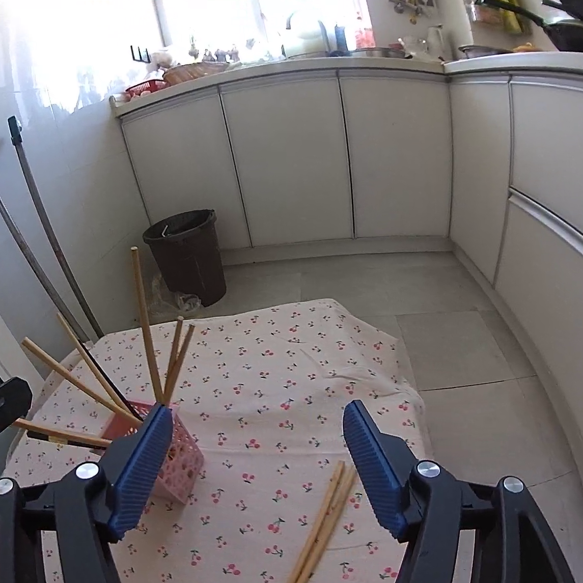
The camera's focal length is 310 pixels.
**Is the dark waste bin seen at (183, 242) less broad than 50 centimetres? Yes or no?**
Yes

**Okay, so there's the cloth seen at (268, 380). Is the dark waste bin seen at (183, 242) closer to the camera than that, or farther?**
Farther

**Answer farther or closer: relative to the camera, which way must the cloth seen at (268, 380) move to reach the chopstick seen at (152, 368)?**
Closer

**Imagine someone sliding the cloth seen at (268, 380) over to the basket seen at (149, 85). Right or left, in the image?**
Left

